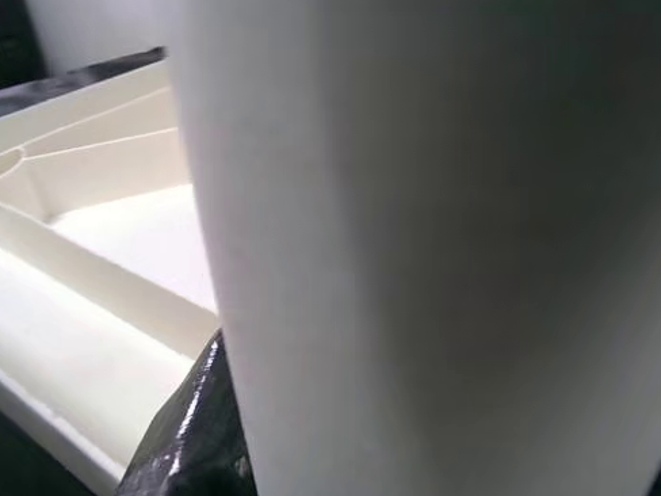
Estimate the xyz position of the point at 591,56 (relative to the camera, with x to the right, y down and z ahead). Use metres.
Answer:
(0.021, -0.015, 0.042)

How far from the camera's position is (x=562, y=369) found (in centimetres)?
5.4

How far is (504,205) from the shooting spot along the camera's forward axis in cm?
4.7

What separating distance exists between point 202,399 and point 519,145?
4.5 centimetres

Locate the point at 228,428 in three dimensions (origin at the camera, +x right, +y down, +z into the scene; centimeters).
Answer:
(-1.2, 2.1, 6.3)

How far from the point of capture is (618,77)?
4.3 cm

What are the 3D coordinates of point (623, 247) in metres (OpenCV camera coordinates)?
(0.028, 0.000, 0.050)

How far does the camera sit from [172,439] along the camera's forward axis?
62 millimetres

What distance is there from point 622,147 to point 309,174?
1.10 inches

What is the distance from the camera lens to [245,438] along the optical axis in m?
0.063

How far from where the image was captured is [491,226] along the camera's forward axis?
4.8 centimetres

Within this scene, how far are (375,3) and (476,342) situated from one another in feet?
0.106

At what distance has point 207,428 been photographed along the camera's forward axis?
62mm

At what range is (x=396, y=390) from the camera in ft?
0.187

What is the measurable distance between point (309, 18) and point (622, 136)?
0.094 ft

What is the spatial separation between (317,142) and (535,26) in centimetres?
2.1

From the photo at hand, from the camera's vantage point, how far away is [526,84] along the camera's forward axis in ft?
0.142
